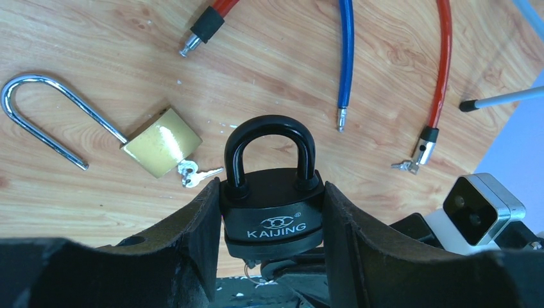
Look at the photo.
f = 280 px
**Question:** Can you tell how far the black KAIJING padlock at (272, 215) is from the camera? A rough figure will do.
**Answer:** about 13 cm

**Question:** Please tell me the depth of the point at (356, 124) as seen from the camera. A rough figure will do.
**Answer:** about 37 cm

**Question:** What's the z-distance of the point at (272, 211) from the camera? A rough figure will do.
**Answer:** about 13 cm

**Question:** Nearer to camera: the point at (348, 280), or the point at (107, 214)?
**Answer:** the point at (348, 280)

**Question:** Report the depth value at the point at (333, 76). A rough figure will do.
**Answer:** about 32 cm

